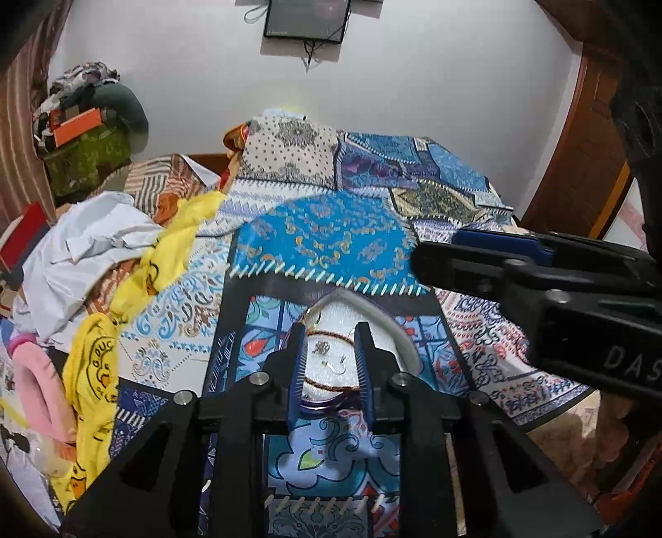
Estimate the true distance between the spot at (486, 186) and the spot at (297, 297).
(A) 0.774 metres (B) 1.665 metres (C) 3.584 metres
(A) 0.774 metres
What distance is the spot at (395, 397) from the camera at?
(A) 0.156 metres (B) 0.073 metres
(B) 0.073 metres
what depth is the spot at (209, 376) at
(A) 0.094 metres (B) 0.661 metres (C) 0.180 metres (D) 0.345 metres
(C) 0.180 metres
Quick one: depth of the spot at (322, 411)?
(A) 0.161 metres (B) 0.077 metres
(A) 0.161 metres
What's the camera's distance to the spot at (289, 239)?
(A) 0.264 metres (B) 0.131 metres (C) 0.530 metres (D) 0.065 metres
(A) 0.264 metres
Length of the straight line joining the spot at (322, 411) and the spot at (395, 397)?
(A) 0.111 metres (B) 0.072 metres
(A) 0.111 metres
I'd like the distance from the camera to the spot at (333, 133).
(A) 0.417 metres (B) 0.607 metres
(B) 0.607 metres
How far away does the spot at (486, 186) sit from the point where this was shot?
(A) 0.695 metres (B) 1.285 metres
(A) 0.695 metres
